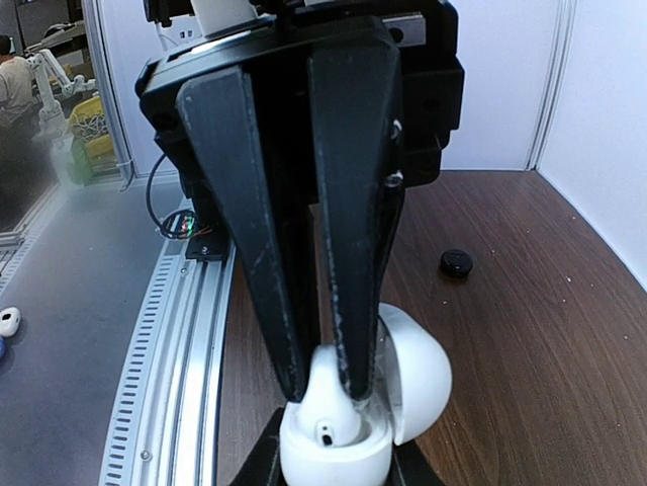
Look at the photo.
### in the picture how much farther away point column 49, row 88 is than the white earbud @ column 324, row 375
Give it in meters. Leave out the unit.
0.822

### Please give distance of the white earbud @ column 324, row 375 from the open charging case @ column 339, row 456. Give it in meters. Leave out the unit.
0.017

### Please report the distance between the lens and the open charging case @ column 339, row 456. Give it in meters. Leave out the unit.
0.055

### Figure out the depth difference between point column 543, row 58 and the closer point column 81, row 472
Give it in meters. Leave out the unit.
0.389

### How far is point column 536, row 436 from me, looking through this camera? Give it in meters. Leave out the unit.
0.284

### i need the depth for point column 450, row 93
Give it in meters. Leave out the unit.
0.095

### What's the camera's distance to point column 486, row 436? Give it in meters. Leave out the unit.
0.294

